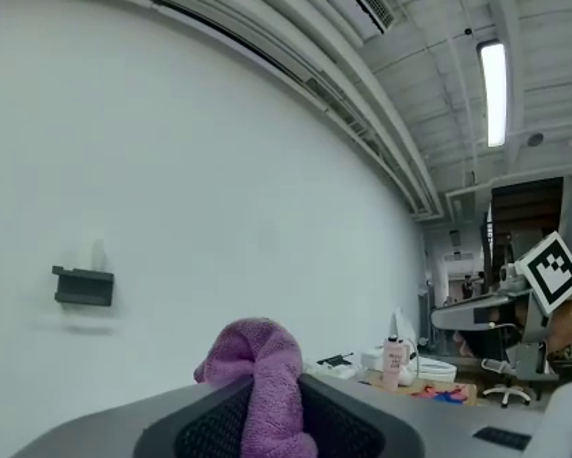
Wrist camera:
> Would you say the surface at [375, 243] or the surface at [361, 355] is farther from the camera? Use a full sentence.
Of the surface at [375, 243] and the surface at [361, 355], the one with the larger depth is the surface at [375, 243].
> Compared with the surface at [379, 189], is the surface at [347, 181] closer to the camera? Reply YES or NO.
YES
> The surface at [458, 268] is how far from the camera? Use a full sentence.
The estimated depth of the surface at [458, 268] from the camera is 3.91 metres.
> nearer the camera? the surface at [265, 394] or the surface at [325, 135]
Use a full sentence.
Looking at the surface at [265, 394] and the surface at [325, 135], the camera sits closer to the surface at [265, 394].
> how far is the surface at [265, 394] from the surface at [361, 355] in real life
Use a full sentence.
The surface at [361, 355] and the surface at [265, 394] sit about 1.44 metres from each other.
